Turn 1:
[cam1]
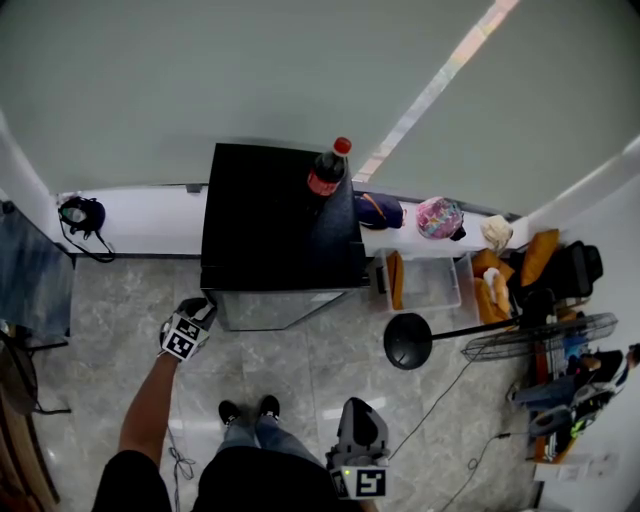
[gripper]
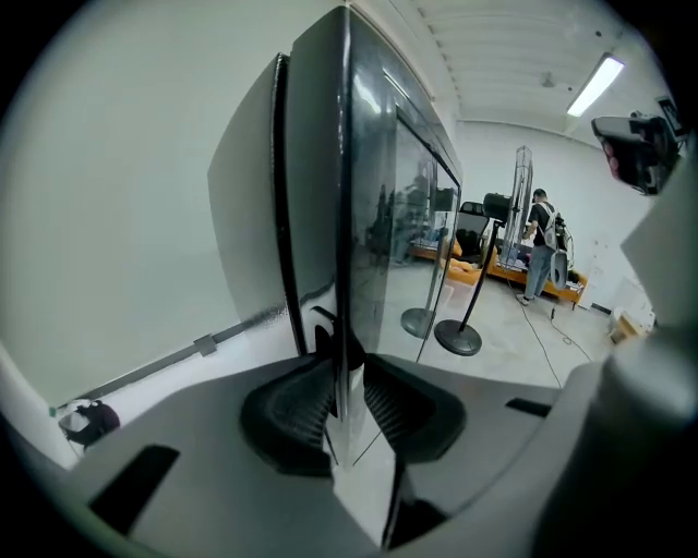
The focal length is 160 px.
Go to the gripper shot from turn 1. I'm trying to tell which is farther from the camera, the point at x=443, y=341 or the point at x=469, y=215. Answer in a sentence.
Measured from the camera, the farther of the point at x=443, y=341 and the point at x=469, y=215 is the point at x=469, y=215.
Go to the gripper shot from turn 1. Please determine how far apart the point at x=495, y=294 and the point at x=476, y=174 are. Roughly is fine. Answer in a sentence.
Going straight from the point at x=495, y=294 to the point at x=476, y=174 covers 6 feet.
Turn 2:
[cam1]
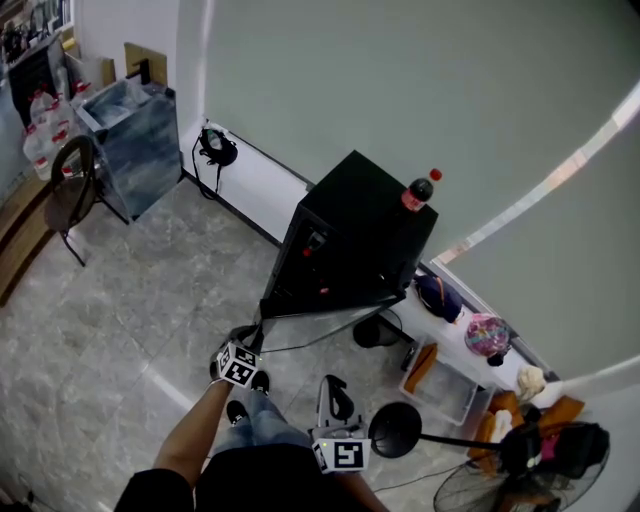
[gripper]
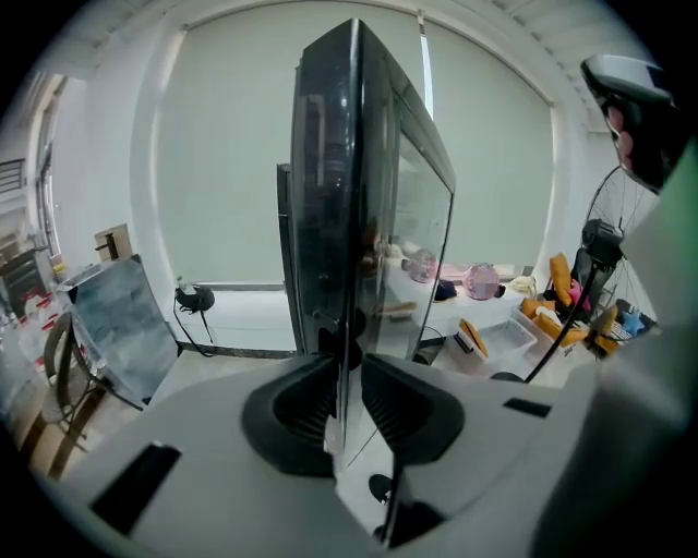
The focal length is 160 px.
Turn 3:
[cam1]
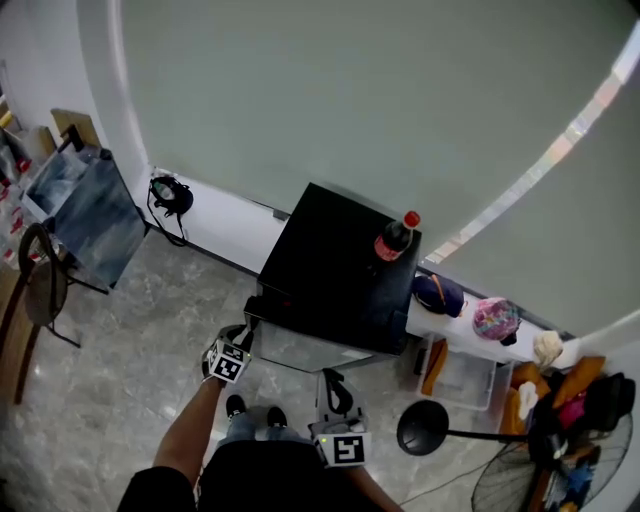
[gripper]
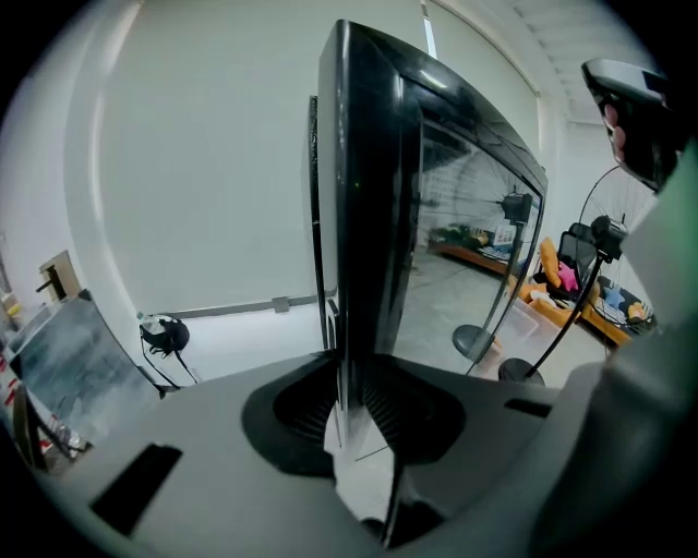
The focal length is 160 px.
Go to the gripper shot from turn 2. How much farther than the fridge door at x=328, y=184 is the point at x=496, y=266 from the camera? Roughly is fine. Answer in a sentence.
The extra depth of the point at x=496, y=266 over the fridge door at x=328, y=184 is 4 feet.
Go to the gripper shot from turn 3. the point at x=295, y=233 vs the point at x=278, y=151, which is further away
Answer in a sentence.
Between the point at x=295, y=233 and the point at x=278, y=151, the greater distance from the camera belongs to the point at x=295, y=233.
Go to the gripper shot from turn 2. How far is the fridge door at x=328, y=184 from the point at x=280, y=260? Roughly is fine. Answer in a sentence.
The actual distance between the fridge door at x=328, y=184 and the point at x=280, y=260 is close to 3 feet.
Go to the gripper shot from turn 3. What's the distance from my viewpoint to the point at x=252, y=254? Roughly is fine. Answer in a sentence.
The picture puts the point at x=252, y=254 at a depth of 2 feet.
